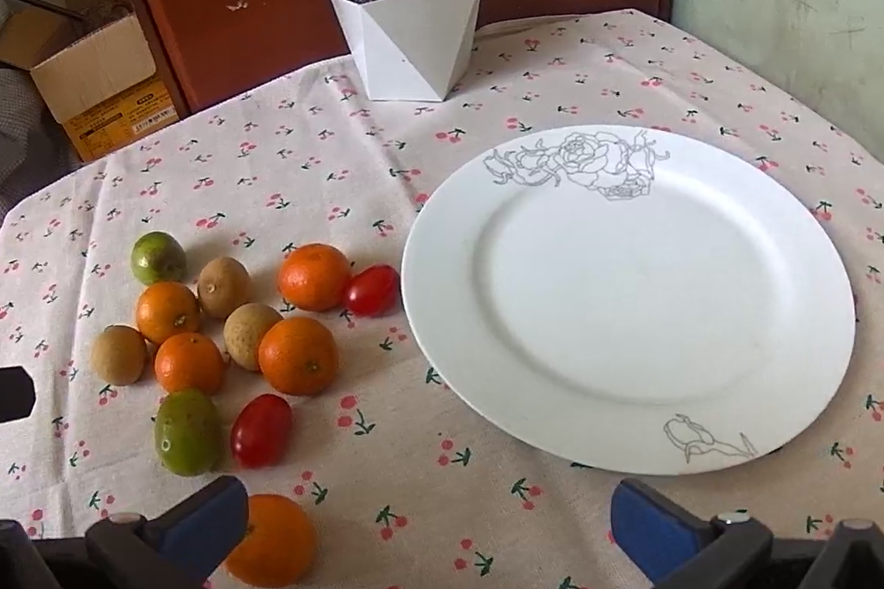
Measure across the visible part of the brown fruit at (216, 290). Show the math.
Actual span ≈ 2.6 cm
Edges: (200, 304), (244, 268)
Span in the image = √((244 − 200)² + (304 − 268)²) = 57 px
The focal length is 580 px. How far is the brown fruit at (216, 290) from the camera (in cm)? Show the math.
Distance = focal length × actual span / span in the image = 580 × 2.6 / 57 = 26.5 cm
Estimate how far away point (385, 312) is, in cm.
25.6
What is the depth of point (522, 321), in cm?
23.7
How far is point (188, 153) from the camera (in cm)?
37.3
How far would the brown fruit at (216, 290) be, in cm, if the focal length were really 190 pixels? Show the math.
Distance = focal length × actual span / span in the image = 190 × 2.6 / 57 = 8.7 cm
